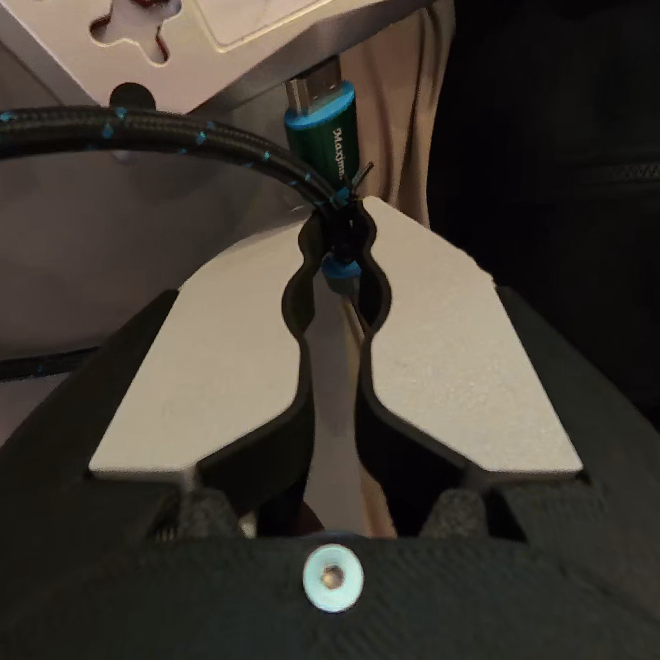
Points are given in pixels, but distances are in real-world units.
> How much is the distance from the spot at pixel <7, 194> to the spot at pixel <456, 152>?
0.246 m
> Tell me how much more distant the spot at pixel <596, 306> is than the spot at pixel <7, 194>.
0.121 m
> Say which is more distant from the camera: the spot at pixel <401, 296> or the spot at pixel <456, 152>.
the spot at pixel <456, 152>
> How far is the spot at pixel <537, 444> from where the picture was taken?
0.069 m
